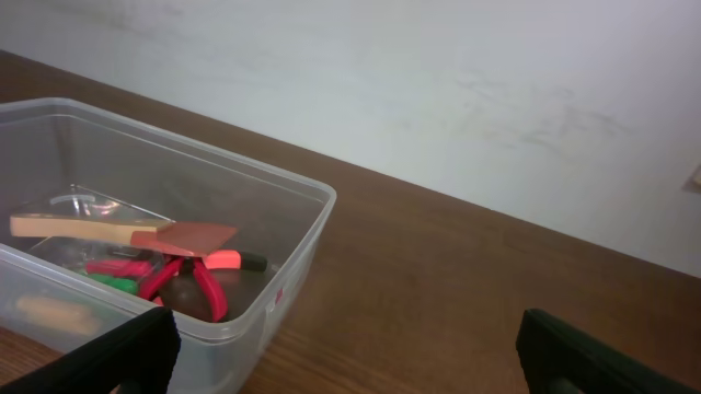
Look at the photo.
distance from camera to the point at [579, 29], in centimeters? 48
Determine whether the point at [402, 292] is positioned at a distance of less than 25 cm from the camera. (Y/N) N
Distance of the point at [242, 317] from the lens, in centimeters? 19
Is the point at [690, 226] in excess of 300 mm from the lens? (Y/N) Y
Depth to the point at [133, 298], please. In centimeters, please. 18
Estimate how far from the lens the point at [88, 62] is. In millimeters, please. 716
